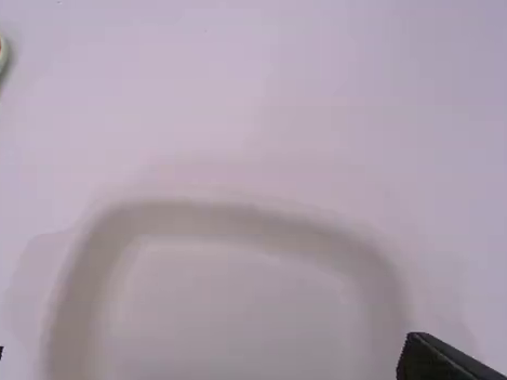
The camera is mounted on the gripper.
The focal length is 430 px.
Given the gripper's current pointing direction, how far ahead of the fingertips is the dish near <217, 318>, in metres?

The dish near <217, 318>: 0.128 m.

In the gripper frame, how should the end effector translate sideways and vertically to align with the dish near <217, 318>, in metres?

The gripper should go 0.011 m right and 0.099 m down.

